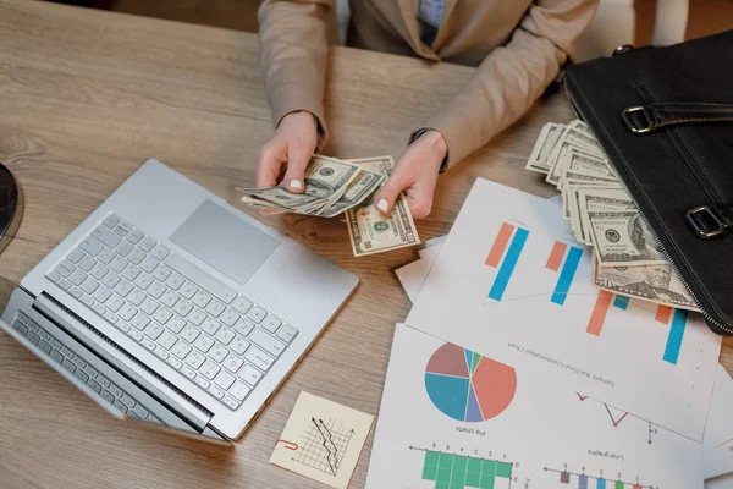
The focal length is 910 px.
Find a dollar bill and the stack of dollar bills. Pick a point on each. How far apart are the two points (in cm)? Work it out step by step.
Dollar bill: pixel (645, 284), depth ~ 88.9 cm
Stack of dollar bills: pixel (605, 218), depth ~ 91.8 cm
Gap in the image plane ~ 7.3 cm
Depth gap = 91.8 - 88.9 = 2.9 cm
Total distance = sqrt(gap in the image plane**2 + depth gap**2) = sqrt(7.3**2 + 2.9**2) = 7.9 cm
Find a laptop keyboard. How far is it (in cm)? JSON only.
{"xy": [174, 309], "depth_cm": 90.0}
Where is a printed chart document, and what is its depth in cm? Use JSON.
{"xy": [562, 313], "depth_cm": 89.9}
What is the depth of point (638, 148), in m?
0.940
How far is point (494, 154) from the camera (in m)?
1.018
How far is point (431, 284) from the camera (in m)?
0.917
